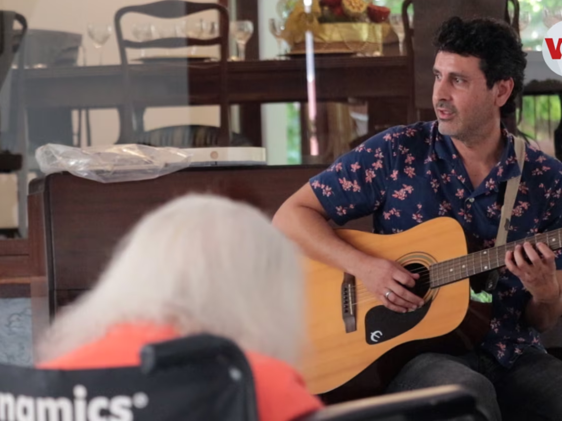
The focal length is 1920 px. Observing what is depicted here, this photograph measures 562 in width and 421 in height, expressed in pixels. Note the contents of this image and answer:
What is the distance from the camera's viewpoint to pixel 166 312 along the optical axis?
215 centimetres

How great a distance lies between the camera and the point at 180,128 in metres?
6.65

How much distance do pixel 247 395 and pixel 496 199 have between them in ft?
9.04

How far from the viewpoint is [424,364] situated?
14.6 feet

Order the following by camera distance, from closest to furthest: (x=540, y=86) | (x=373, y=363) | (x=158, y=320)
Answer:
1. (x=158, y=320)
2. (x=373, y=363)
3. (x=540, y=86)

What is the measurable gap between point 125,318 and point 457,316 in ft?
8.05

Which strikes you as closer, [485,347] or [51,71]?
[485,347]

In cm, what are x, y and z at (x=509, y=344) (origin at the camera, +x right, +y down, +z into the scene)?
(56, 33, 468)

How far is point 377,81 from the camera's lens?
6482 millimetres

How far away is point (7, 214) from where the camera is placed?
6.74 meters

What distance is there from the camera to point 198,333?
2108 millimetres

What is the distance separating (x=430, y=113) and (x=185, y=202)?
413 cm

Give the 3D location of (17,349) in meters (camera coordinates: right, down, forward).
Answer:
(-0.90, 0.47, 6.53)

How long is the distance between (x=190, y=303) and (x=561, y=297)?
255 centimetres

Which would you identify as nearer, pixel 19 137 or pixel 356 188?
pixel 356 188

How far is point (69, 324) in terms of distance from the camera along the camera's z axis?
2.39m

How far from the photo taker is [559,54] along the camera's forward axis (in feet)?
21.0

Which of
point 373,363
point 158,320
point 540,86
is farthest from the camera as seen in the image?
point 540,86

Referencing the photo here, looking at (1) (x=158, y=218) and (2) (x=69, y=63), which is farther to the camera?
(2) (x=69, y=63)

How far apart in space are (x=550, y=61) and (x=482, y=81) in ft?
5.24

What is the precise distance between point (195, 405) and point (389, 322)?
263 cm

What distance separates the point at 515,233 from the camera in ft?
15.3

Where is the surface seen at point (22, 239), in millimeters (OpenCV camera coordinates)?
(-905, 103, 6711)
